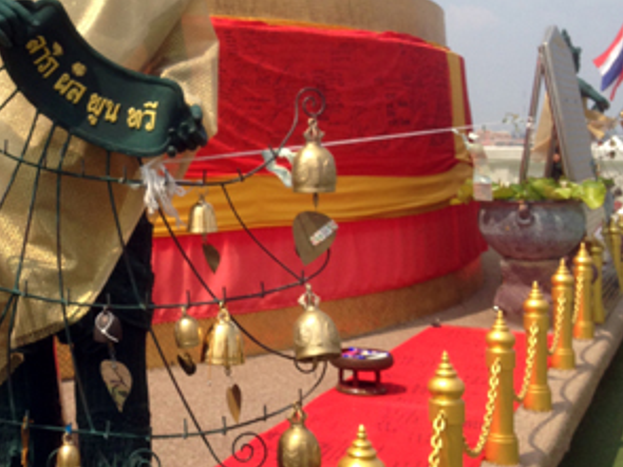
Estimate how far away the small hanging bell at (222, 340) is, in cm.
271.1
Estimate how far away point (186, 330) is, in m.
2.869
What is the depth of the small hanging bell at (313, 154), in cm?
250.2
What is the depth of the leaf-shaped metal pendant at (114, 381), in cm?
266.8
